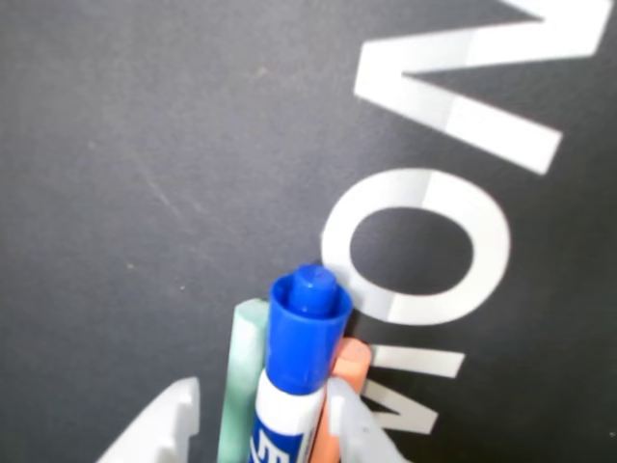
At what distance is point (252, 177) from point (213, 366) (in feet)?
0.192

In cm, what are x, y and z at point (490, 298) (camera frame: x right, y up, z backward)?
(4.1, -1.4, -7.5)

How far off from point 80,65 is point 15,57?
1.8 cm

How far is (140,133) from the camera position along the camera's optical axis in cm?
7.6

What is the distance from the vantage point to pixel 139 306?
0.095 m

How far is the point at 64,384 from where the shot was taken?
0.376 ft

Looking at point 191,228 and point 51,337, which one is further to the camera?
point 51,337

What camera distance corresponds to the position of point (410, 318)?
0.081m

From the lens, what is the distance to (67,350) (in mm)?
108

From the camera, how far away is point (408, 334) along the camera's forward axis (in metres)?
0.083

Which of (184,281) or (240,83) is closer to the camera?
(240,83)

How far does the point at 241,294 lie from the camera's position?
0.087 meters

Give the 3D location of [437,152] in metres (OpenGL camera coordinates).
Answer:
(0.026, 0.016, -0.066)

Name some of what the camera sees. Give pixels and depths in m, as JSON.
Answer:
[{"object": "thin orange stick", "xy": [349, 359], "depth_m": 0.080}, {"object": "thin green stick", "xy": [242, 376], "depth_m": 0.085}, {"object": "blue marker", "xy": [299, 339], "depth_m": 0.068}]

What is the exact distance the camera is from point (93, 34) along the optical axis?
69 millimetres

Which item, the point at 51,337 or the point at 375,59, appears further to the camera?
the point at 51,337

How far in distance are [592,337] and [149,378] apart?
11.9 centimetres

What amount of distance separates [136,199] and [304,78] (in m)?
0.049
